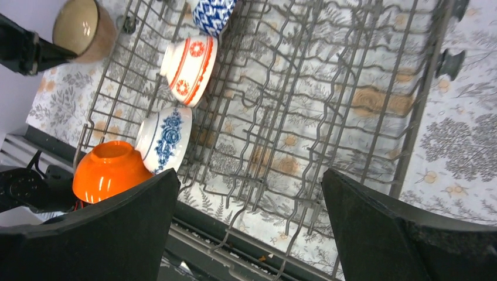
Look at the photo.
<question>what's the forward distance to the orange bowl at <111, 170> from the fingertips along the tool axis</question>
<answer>11.6 cm from the fingertips.</answer>
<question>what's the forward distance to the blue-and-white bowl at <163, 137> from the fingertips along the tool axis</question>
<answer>13.9 cm from the fingertips.</answer>
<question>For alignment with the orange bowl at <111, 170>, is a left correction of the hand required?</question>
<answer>Yes</answer>
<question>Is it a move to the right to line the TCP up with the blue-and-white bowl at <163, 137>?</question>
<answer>No</answer>
